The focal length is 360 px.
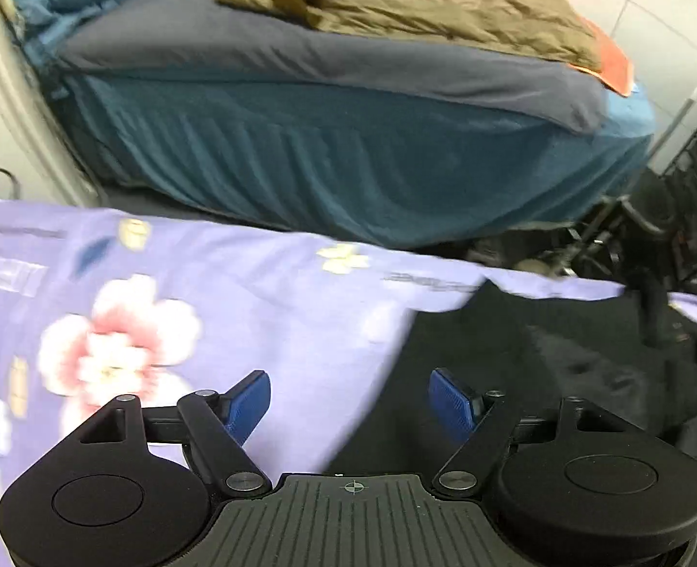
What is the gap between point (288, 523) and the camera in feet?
0.165

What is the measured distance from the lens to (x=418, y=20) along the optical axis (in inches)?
18.06

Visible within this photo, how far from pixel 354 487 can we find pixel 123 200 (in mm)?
1197

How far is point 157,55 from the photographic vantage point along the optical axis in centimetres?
61.1

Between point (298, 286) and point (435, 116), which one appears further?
point (435, 116)

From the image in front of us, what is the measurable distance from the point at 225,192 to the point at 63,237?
64.5cm

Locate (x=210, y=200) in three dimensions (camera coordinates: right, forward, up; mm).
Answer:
(-384, 941, 230)

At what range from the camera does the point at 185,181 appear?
2.982 feet

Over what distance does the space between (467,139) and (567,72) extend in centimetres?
22.4

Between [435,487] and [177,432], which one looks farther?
[177,432]

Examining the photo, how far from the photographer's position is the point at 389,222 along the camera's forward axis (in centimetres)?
81.8

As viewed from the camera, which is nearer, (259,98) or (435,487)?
(435,487)

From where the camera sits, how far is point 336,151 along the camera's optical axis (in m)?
0.701

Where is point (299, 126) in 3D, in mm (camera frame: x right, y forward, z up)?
(-98, 678, 314)

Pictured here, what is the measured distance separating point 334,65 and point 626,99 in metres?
0.539

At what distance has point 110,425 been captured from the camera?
7.9cm

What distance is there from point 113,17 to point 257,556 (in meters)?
1.196

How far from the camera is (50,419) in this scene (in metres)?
0.201

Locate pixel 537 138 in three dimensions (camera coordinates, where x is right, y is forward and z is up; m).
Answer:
(0.323, 0.524, 0.248)

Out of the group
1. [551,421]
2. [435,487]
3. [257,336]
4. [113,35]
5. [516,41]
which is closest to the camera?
[435,487]

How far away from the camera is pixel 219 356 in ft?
0.834

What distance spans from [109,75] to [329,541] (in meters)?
1.057

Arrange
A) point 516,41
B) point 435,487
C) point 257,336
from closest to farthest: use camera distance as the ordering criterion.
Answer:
1. point 435,487
2. point 257,336
3. point 516,41
